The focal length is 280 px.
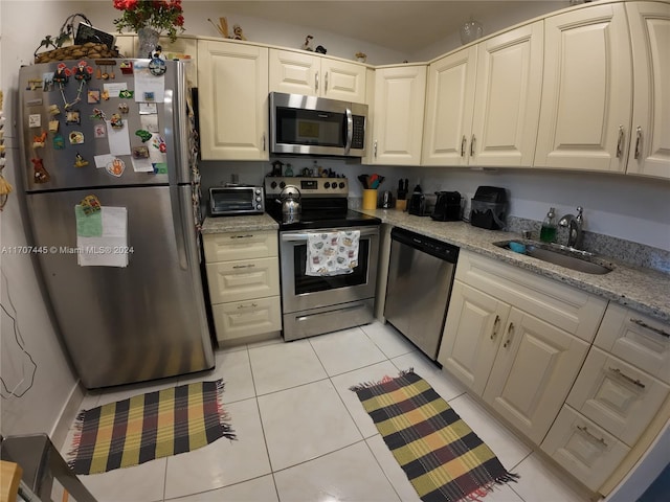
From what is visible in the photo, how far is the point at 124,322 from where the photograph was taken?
1.50 metres

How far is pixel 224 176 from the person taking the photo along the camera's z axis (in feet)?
7.43

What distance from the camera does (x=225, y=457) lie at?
4.28ft

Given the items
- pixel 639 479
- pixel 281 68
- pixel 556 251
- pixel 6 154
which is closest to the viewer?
pixel 639 479

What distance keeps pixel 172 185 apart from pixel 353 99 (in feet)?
5.06

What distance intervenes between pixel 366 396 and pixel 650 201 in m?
1.78

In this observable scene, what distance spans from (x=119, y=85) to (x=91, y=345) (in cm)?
133

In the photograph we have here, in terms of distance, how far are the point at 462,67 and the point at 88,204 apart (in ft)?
7.61

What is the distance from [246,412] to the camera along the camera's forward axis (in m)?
1.54

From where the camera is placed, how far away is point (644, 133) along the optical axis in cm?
116

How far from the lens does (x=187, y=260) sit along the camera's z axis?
4.91 ft

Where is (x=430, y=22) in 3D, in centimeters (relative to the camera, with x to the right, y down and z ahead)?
(74, -177, 214)

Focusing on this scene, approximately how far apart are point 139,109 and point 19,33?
63cm

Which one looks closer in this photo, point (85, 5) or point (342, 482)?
point (342, 482)

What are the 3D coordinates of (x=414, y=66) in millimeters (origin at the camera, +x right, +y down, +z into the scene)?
(616, -1440, 2156)

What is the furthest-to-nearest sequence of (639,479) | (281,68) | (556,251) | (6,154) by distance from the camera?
(281,68) > (556,251) > (6,154) > (639,479)

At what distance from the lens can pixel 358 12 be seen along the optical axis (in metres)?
2.04

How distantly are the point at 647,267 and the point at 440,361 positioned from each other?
115 centimetres

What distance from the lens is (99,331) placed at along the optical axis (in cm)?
148

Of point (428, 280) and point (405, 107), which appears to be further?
point (405, 107)

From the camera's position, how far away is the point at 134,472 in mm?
1231

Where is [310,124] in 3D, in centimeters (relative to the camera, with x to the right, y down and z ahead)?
(-18, -93, 205)
